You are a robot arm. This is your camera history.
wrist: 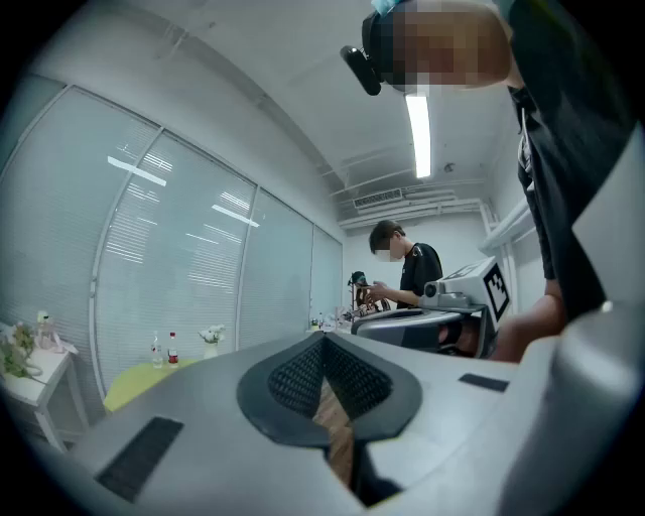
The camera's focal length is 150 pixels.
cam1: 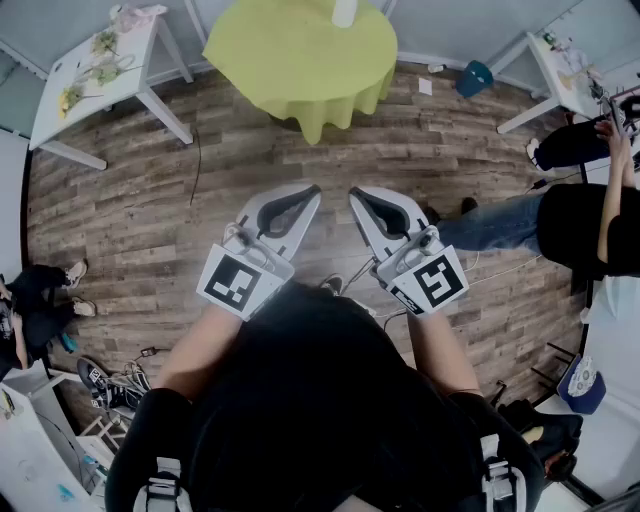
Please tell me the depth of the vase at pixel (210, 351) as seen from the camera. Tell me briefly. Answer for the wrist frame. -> 2.2 ft.
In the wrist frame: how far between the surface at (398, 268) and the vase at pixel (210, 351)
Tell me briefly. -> Straight line: 10.5 ft.
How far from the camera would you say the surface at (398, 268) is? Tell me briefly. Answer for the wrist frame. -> Roughly 9.7 ft from the viewpoint.
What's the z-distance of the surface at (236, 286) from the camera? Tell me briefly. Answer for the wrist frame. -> Looks like 4.3 ft.
